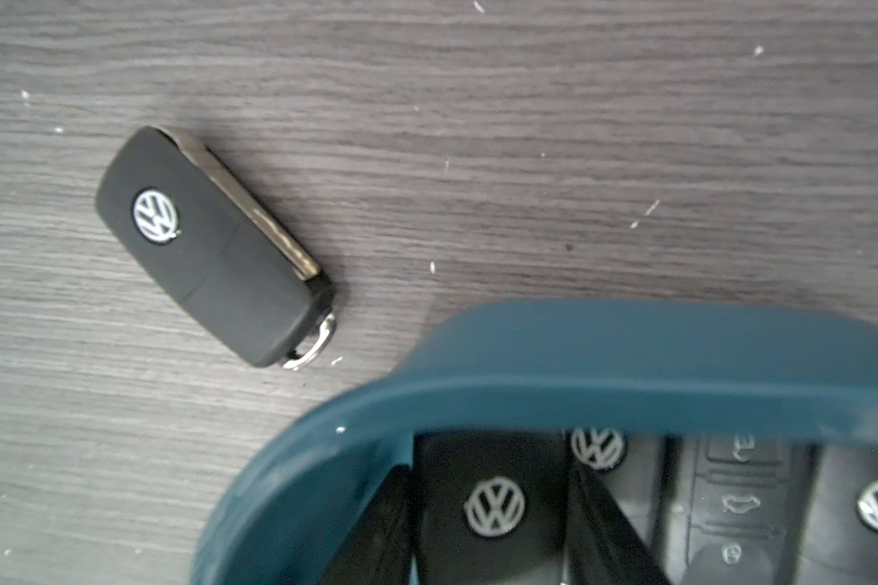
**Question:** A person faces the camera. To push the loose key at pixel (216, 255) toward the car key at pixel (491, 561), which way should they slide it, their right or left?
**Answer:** left

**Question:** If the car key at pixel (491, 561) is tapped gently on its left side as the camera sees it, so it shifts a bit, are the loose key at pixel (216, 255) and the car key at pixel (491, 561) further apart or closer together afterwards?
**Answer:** further apart

